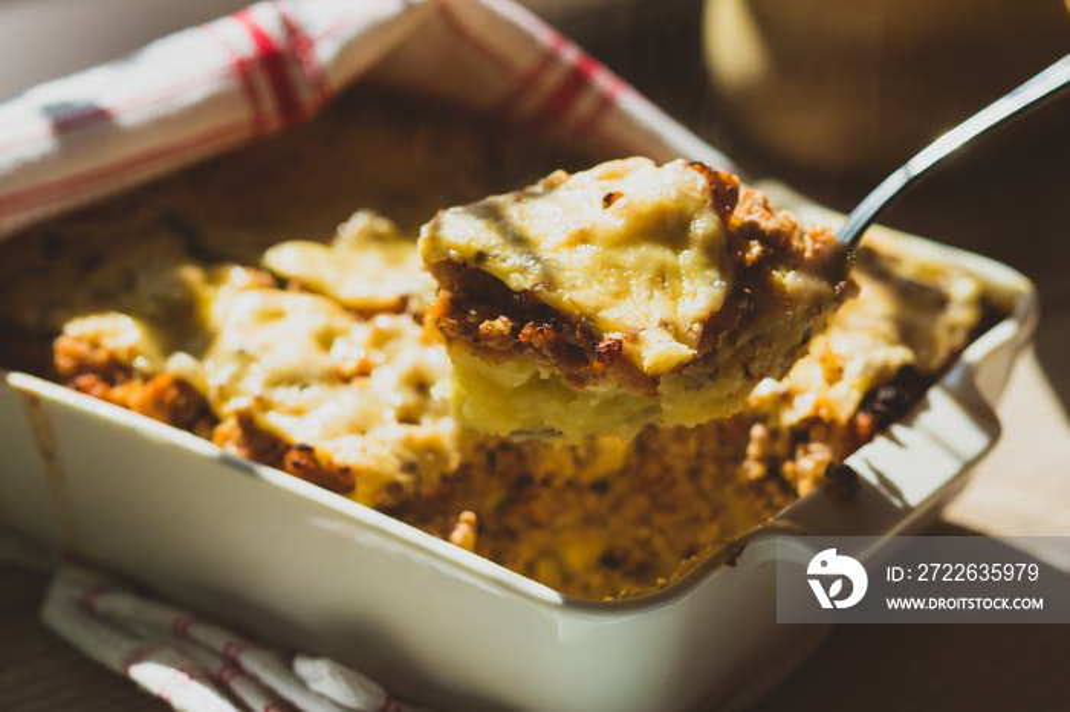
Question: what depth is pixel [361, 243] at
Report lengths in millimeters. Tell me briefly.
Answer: It's roughly 468 mm from the lens.

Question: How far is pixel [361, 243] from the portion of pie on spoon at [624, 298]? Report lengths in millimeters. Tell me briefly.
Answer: ~128 mm

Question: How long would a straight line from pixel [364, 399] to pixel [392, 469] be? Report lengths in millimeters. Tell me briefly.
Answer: I get 23 mm.

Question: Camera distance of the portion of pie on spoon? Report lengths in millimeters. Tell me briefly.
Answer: 362 mm or so.

